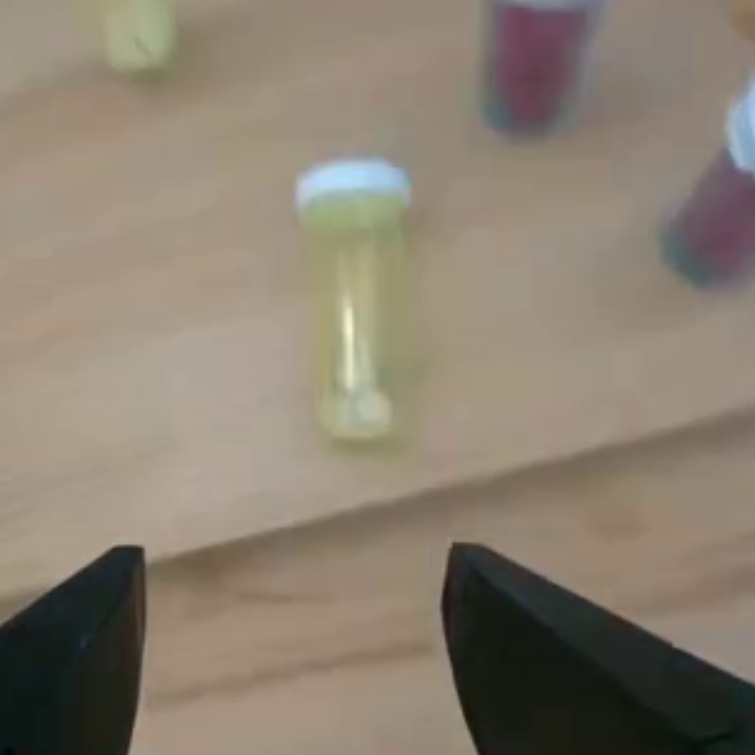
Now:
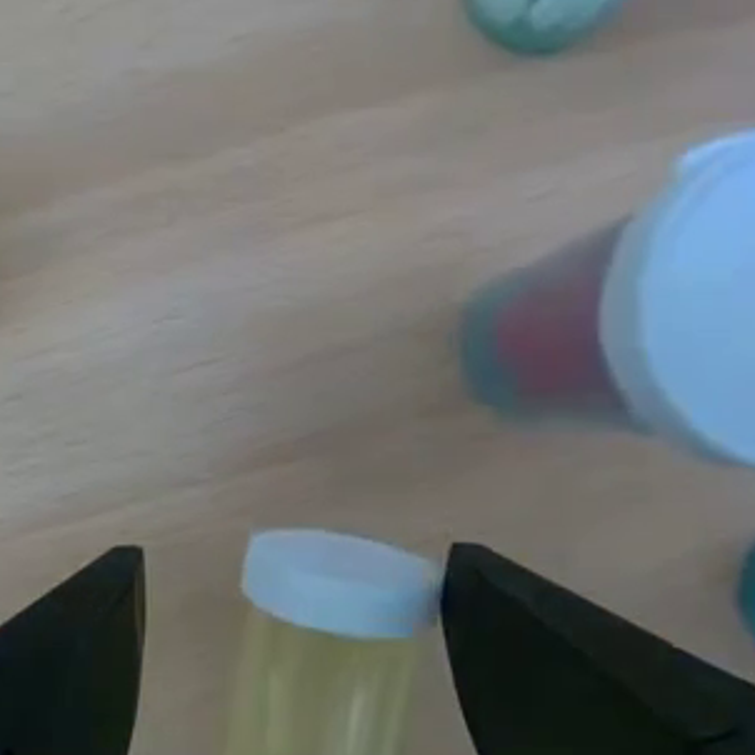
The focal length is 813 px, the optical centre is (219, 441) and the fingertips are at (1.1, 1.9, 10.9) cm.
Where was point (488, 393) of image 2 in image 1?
[494, 105]
